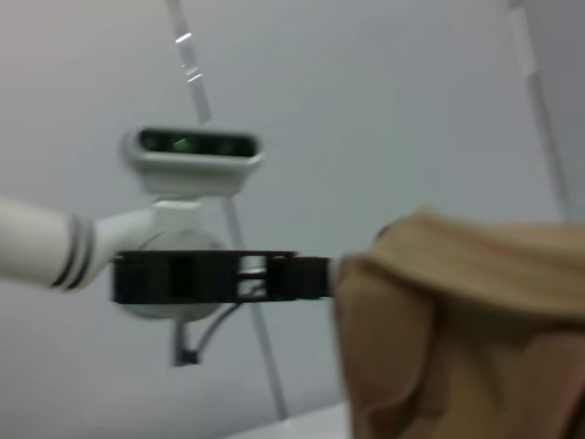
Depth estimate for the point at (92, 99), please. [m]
0.820 meters
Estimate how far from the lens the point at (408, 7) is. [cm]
85.5 centimeters
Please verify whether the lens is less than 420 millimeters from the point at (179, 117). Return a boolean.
False
